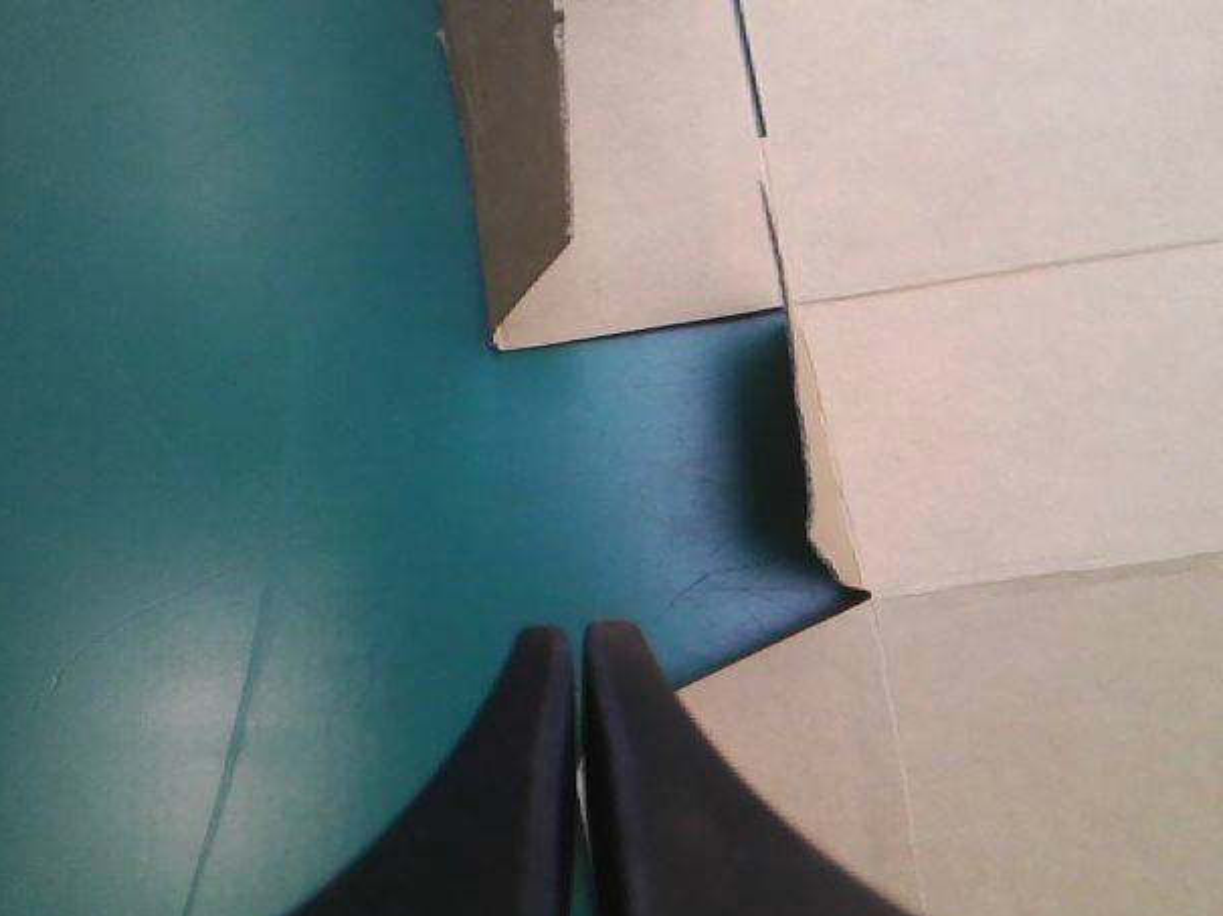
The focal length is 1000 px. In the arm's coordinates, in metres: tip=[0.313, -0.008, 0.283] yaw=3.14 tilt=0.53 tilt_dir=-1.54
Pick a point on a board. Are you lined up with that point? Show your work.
Board: at (981, 403)
Spot straight below the gripper: (589, 635)
Error right in the picture ≈ 0.130 m
Error up in the picture ≈ 0.071 m
Picture right, in the arm's axes = (cos(yaw), sin(yaw)) = (cos(3.14), sin(3.14)) = (-1.000, 0.002)
Picture up, in the arm's axes = (-sin(yaw), cos(yaw)) = (-0.002, -1.000)
Move = error right * picture right + error up * picture up = 0.130 * (-1.000, 0.002) + 0.071 * (-0.002, -1.000) = (-0.130, -0.071) m
New position = tip + move = (0.313, -0.008) + (-0.130, -0.071) = (0.183, -0.079) m
Distance to move = sqrt((-0.130)^2 + (-0.071)^2) = 0.148 m
Lined up (within 0.02 m)? 0.148 >= 0.02, so no
